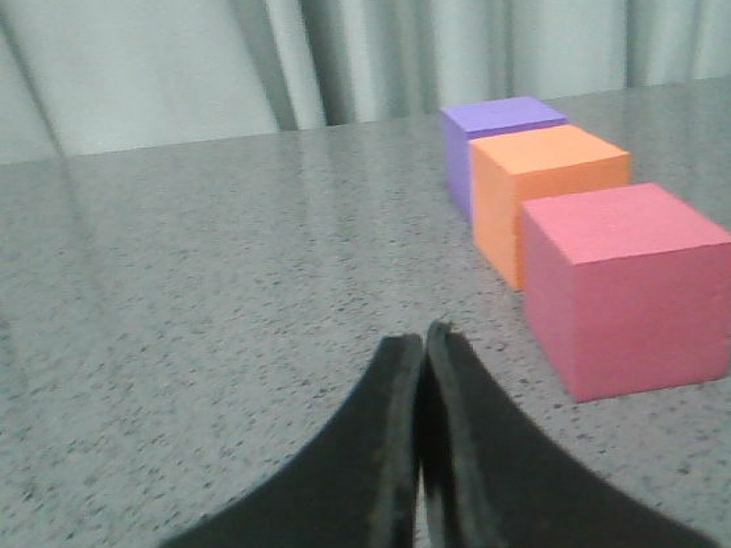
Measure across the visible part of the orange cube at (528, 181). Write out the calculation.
Actual size ~ 8.1 cm
Endpoints: (473, 236), (583, 129)
Size in the image = sqrt((583 - 473)**2 + (236 - 129)**2) = 153 px
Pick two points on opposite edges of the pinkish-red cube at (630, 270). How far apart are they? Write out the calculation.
Actual size ~ 8.0 cm
Endpoints: (619, 188), (648, 389)
Size in the image = sqrt((648 - 619)**2 + (389 - 188)**2) = 203 px
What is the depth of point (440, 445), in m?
0.093
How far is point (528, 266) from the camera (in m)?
0.268
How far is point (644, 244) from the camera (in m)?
0.224
